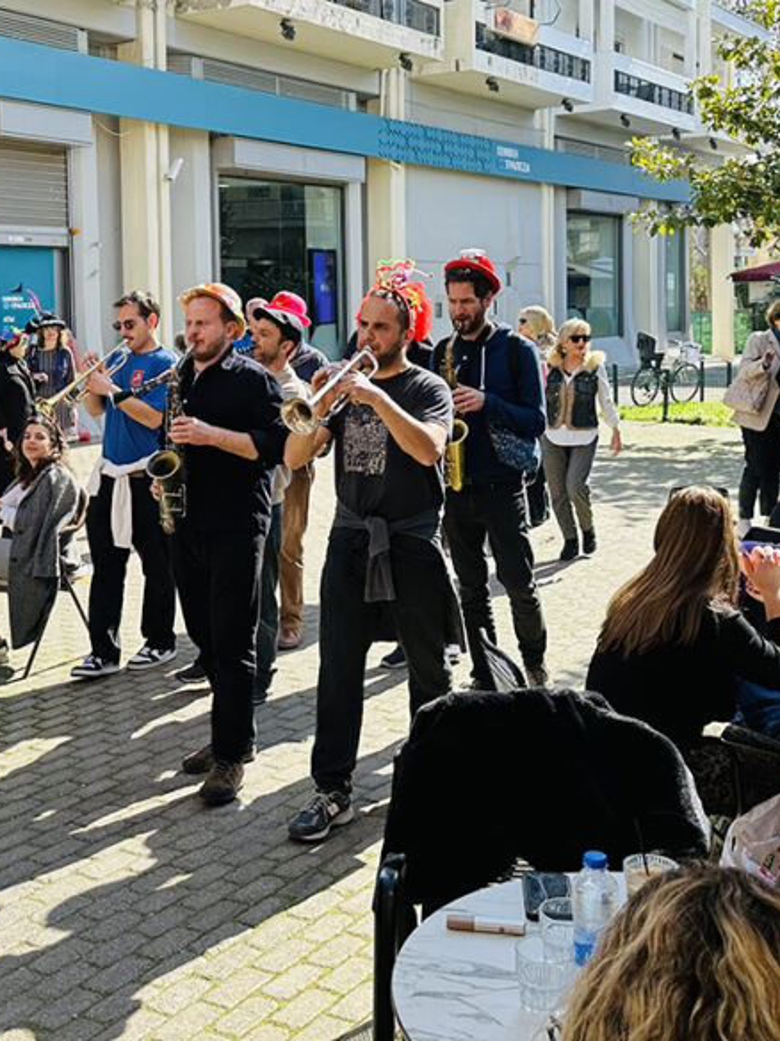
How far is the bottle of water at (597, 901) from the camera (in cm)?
285.4
